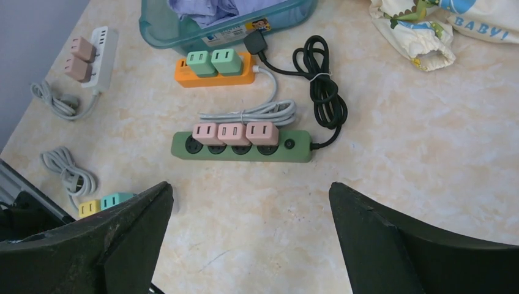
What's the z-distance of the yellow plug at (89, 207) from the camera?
The depth is 0.446 meters.
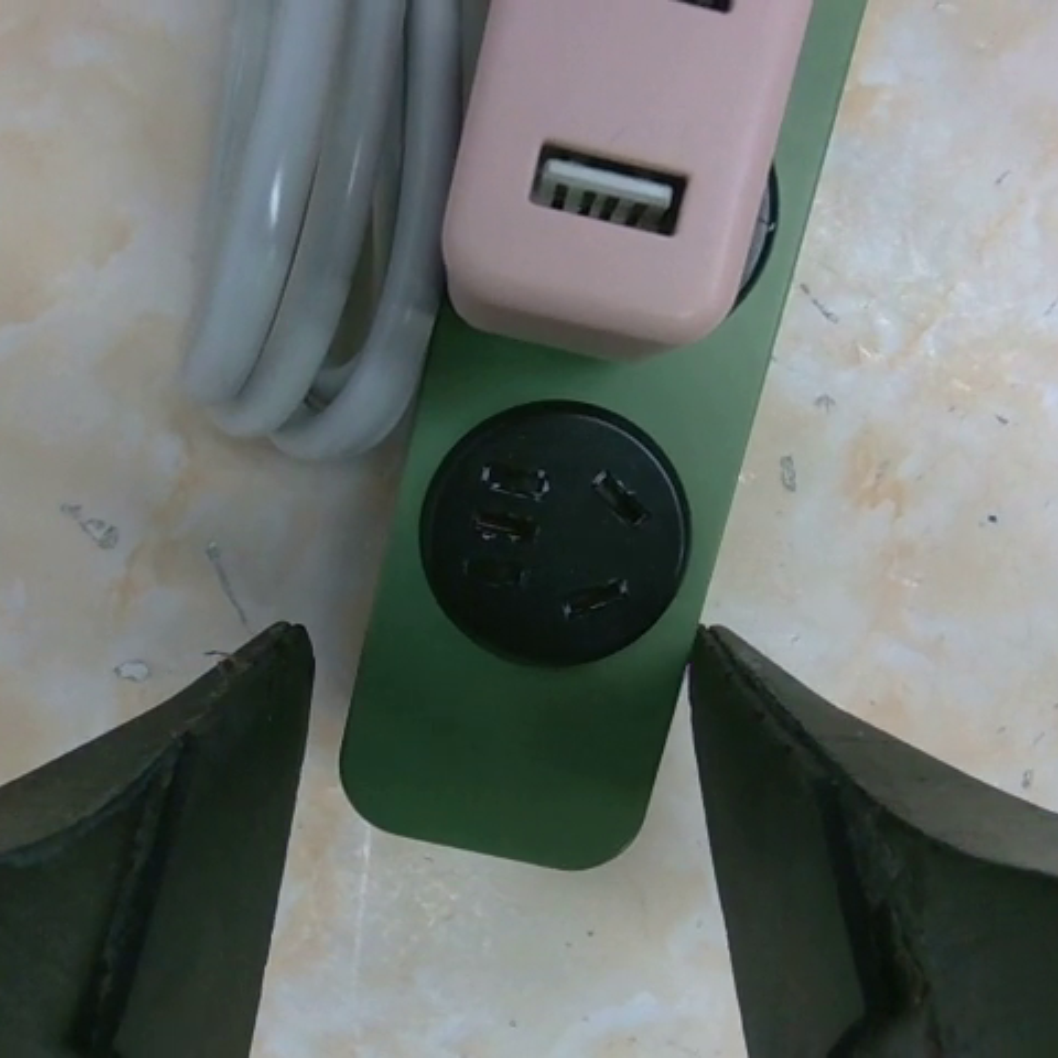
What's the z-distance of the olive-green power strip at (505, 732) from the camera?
The depth is 0.134 meters.
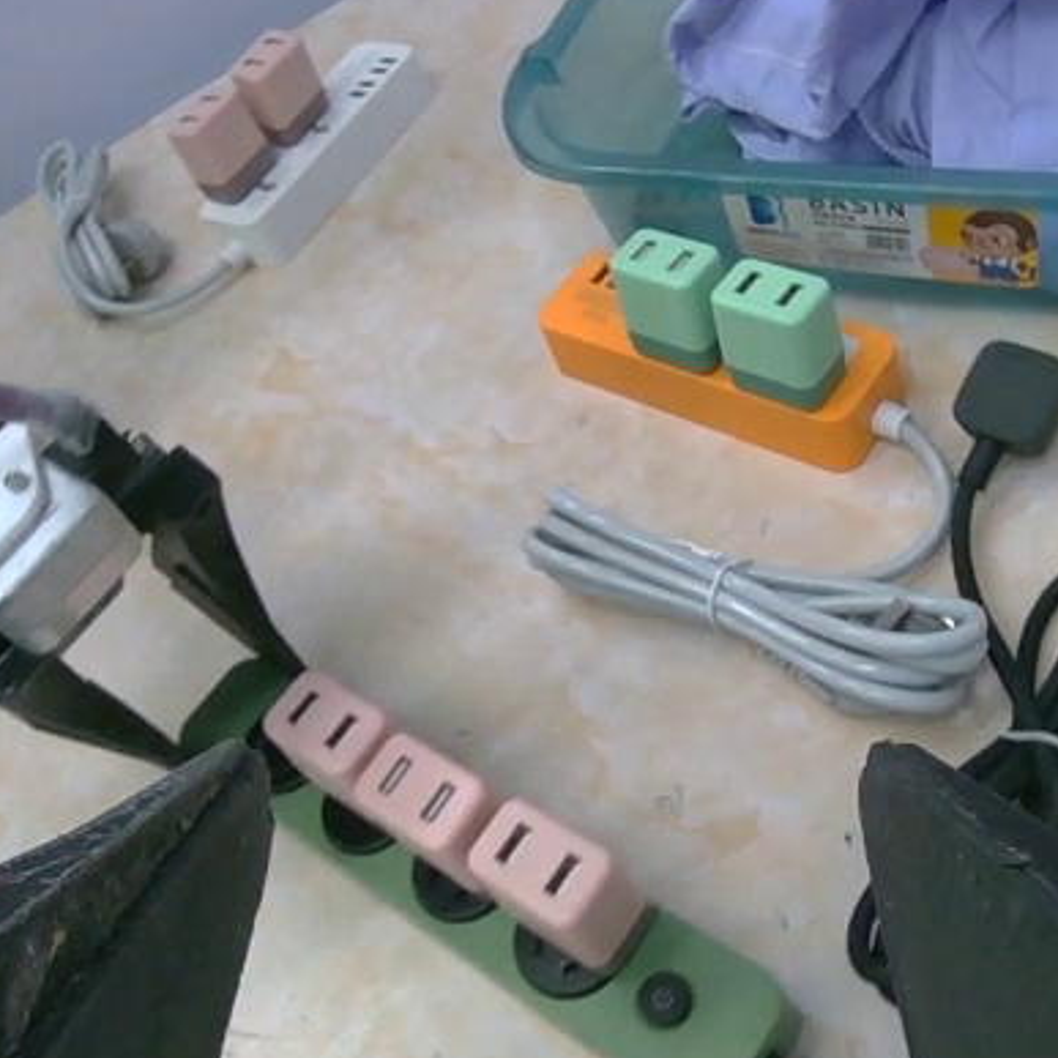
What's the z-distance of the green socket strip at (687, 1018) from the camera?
The depth is 0.335 meters.
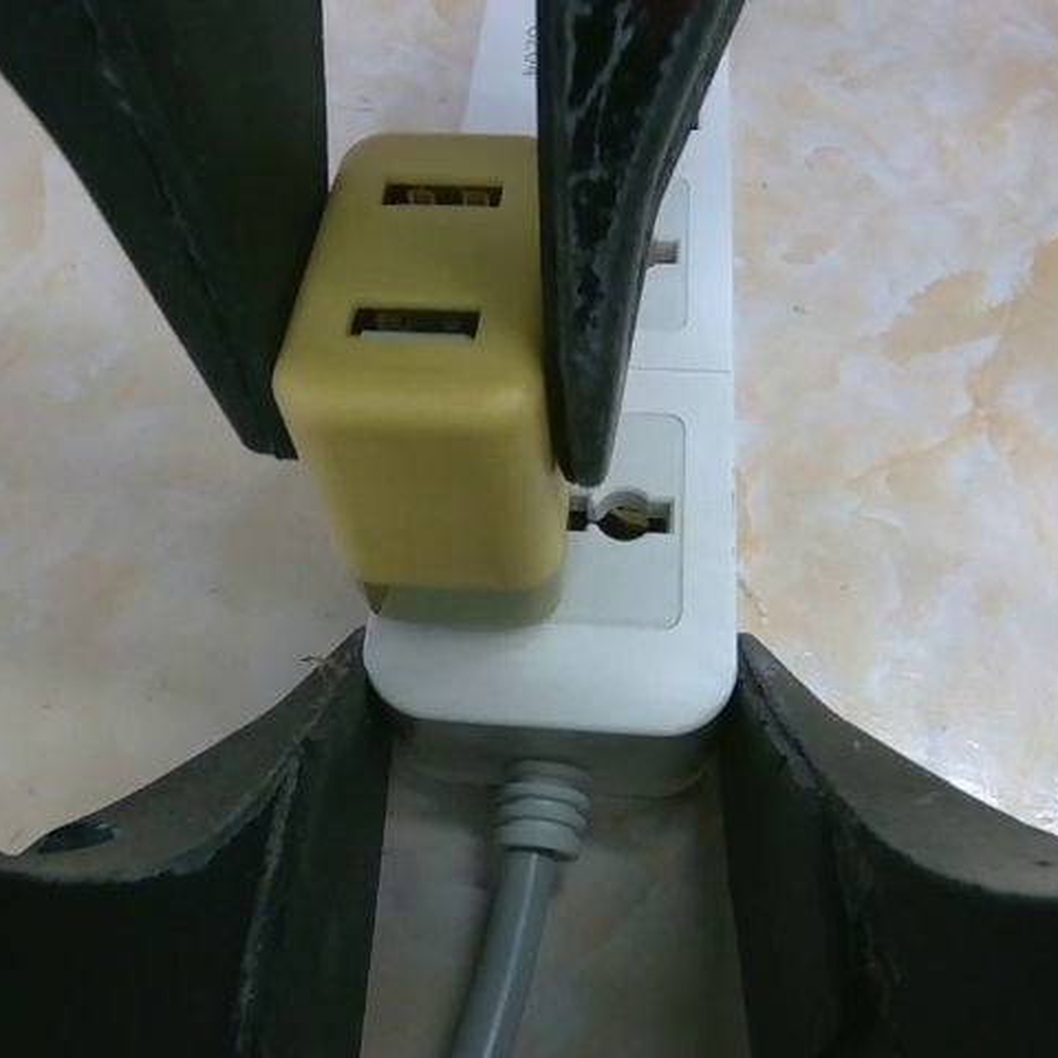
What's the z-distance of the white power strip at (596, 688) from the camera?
The depth is 0.118 meters.
